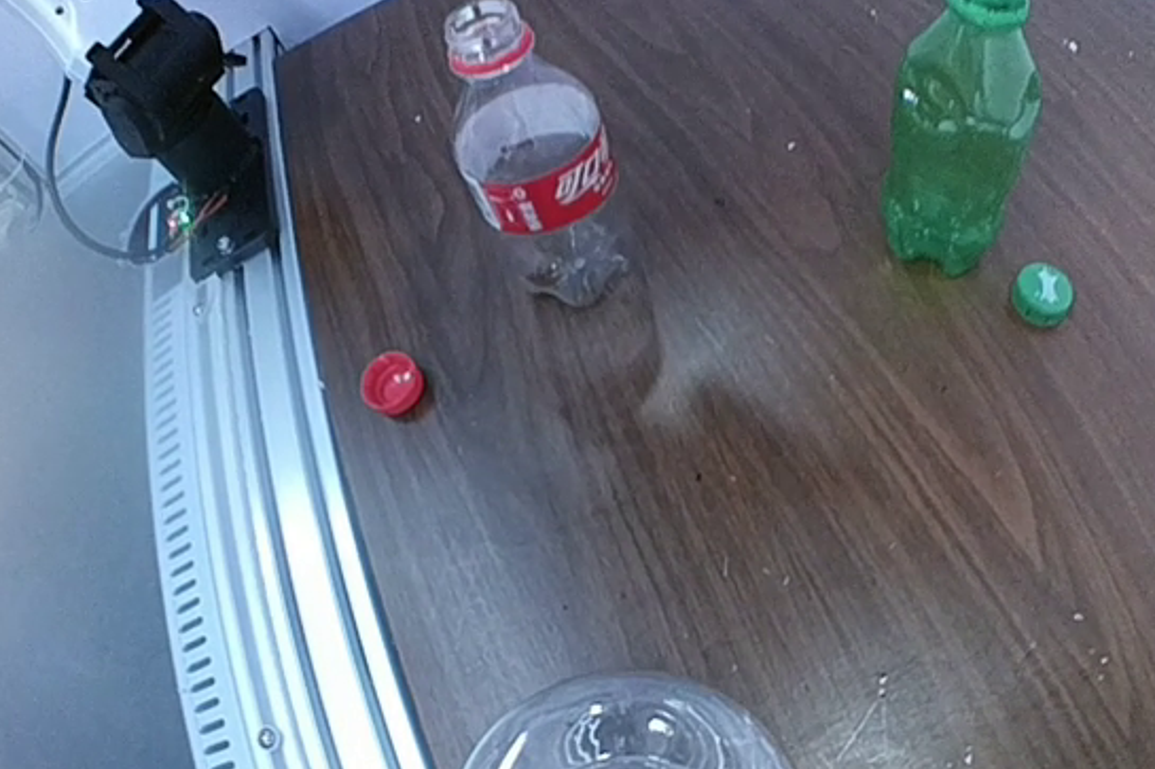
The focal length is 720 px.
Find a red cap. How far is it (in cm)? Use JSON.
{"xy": [393, 382], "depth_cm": 34.5}
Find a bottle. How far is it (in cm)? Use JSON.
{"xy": [967, 96], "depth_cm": 22.0}
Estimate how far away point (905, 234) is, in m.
0.304
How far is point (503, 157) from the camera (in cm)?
25.6
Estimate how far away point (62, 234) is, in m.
0.495
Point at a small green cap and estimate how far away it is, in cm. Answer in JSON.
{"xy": [1041, 293], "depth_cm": 29.1}
